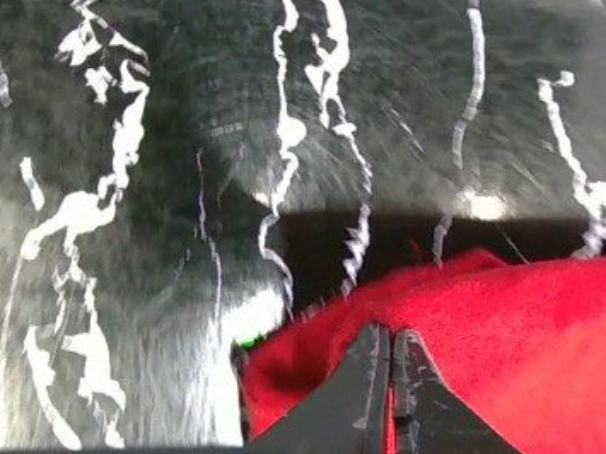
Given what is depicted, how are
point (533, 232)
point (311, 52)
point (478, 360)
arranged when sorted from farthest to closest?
point (533, 232)
point (311, 52)
point (478, 360)

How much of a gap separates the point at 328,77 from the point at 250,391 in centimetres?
8.8

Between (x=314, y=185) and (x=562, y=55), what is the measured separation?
8.6 centimetres

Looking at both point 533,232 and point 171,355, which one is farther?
point 533,232

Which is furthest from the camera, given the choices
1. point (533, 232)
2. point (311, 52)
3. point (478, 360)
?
point (533, 232)

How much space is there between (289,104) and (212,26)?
27 mm

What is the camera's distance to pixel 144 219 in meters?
0.175

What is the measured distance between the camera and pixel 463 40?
18.6cm

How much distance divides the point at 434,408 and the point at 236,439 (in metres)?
0.115

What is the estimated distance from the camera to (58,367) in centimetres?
17.8

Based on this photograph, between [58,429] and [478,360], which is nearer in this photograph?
[478,360]

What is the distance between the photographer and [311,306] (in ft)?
0.630

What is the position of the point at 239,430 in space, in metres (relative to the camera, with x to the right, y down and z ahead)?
(-0.018, 0.059, 0.195)

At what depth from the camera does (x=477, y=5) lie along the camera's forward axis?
185 millimetres

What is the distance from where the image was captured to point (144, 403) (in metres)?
0.186

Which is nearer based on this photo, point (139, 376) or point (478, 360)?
point (478, 360)

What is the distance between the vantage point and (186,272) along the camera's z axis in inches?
7.13

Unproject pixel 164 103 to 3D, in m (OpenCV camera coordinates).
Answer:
(-0.033, -0.030, 0.170)

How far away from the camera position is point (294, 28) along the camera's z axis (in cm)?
17.4

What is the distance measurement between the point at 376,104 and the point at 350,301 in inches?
2.14

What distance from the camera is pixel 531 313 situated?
15.4 centimetres

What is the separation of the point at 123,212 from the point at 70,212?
0.039 feet

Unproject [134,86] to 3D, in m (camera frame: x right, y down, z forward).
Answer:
(-0.040, -0.033, 0.168)
